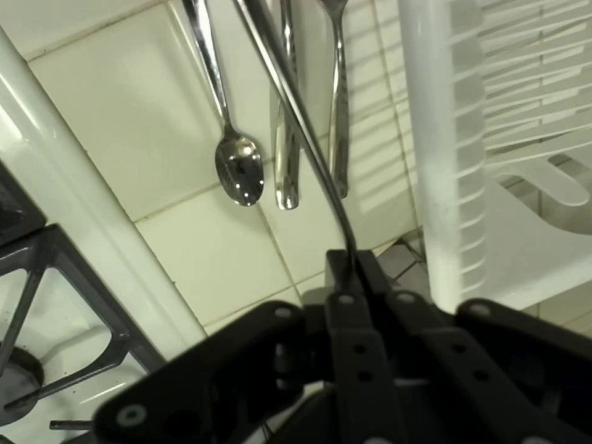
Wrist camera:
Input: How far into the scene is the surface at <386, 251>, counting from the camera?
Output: 37.8 cm
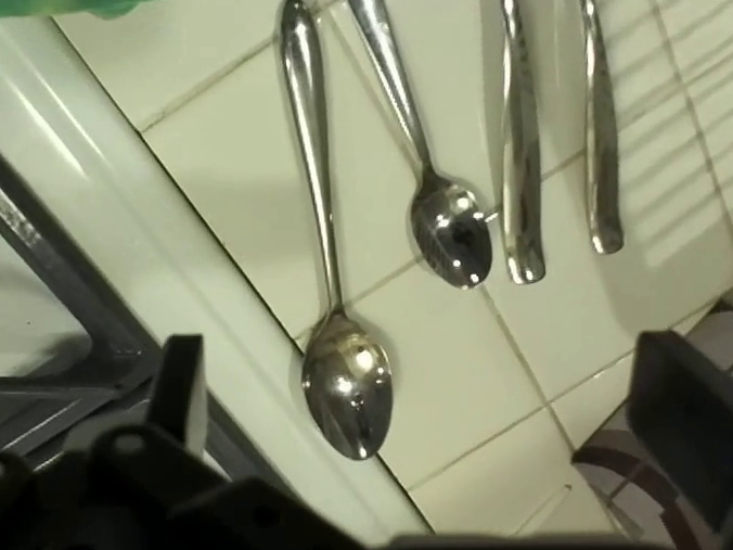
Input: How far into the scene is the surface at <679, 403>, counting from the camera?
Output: 15.0 cm
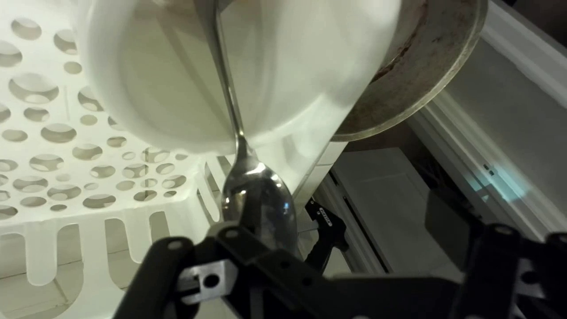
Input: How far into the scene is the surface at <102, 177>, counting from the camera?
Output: 29.7 cm
